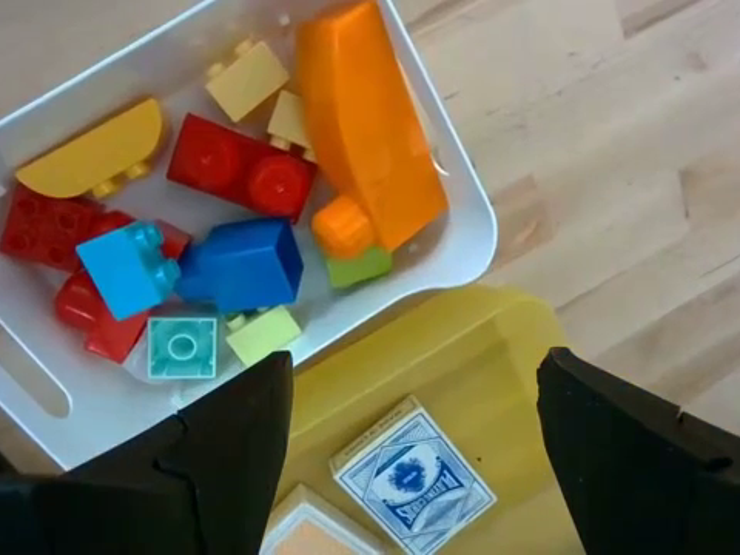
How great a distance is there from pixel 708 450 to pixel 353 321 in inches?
6.90

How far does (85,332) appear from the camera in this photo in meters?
0.233

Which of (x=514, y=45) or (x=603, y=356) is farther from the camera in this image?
(x=603, y=356)

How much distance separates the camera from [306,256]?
25.8 centimetres

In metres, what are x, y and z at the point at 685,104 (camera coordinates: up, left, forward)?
(0.106, -0.192, 0.303)

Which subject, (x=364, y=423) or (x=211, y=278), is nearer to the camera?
(x=211, y=278)

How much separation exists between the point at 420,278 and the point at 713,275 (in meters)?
0.237

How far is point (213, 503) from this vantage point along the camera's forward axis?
0.065 m

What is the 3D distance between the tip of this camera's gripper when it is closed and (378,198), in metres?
0.113

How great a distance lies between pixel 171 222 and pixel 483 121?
0.174 m

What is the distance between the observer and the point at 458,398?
0.313 m

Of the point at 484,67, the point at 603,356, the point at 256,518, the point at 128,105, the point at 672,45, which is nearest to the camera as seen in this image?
the point at 256,518

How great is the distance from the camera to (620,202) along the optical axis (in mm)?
309

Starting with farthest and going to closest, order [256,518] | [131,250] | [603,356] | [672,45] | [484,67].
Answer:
[603,356] → [672,45] → [484,67] → [131,250] → [256,518]

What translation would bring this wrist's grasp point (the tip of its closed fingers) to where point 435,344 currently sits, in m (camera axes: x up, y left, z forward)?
(-0.011, -0.021, 0.123)

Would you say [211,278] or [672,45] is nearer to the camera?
[211,278]

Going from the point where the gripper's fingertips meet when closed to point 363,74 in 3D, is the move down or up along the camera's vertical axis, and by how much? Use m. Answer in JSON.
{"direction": "up", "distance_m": 0.095}

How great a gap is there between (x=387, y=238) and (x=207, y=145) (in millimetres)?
87

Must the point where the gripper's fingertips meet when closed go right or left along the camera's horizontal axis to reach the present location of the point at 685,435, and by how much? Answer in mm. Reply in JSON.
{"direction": "right", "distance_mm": 33}

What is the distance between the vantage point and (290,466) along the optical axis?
29.5cm

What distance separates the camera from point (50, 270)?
0.234m

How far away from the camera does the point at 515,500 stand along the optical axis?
341 millimetres

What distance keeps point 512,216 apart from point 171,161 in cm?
18.8

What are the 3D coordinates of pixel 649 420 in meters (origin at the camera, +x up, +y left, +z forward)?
(-0.020, -0.040, 0.071)

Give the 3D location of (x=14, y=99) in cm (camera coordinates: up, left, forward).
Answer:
(8.1, 16.1, 22.4)

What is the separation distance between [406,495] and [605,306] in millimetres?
175

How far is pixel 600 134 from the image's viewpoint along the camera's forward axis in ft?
0.968
